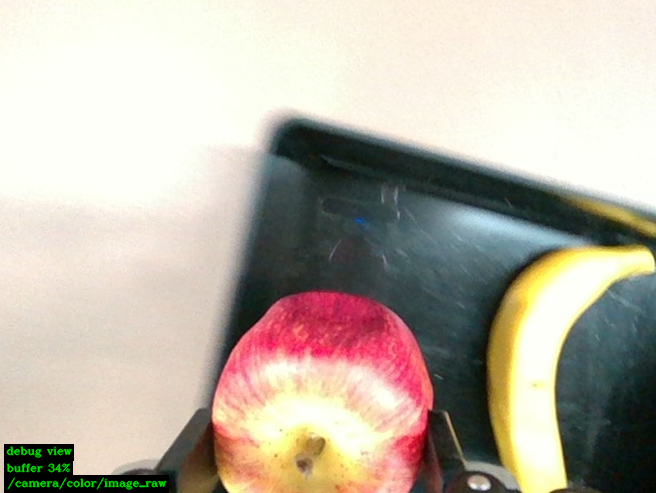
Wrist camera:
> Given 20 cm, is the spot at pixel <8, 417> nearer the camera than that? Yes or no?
No
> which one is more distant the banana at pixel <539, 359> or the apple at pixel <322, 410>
The banana
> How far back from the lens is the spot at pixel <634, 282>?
About 32.5 cm
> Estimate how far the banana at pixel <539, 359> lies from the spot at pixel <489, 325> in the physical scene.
About 4.6 cm
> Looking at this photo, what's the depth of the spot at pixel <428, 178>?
About 30.4 cm
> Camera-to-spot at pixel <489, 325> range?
About 33.5 cm
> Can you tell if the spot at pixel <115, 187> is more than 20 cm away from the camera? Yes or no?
Yes
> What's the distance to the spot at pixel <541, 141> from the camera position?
About 32.2 cm
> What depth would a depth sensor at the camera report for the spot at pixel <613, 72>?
About 31.5 cm
